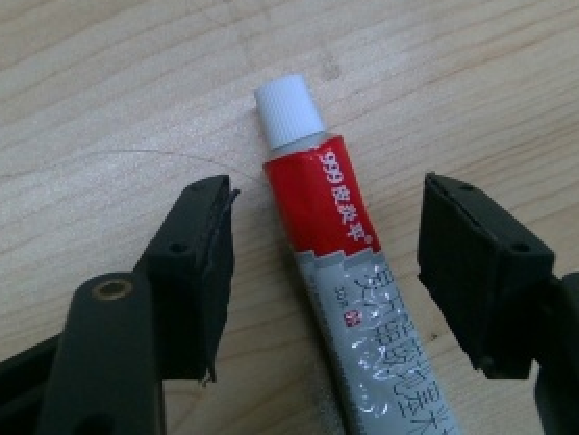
Which way would a fan aimed from the glue tube at [394, 398] at the white cap at [286, 107] push the air, left or right as seen by the camera?
A: right
B: left
B
Suppose someone pokes the glue tube at [394, 398] so it slides right in the picture; does it go toward the centre or away from the centre of the frame?
A: away from the centre
B: toward the centre
A
Rotate this image 180 degrees: would the white cap at [286, 107] then appear higher than the glue tube at [394, 398]?
A: no
B: yes
A
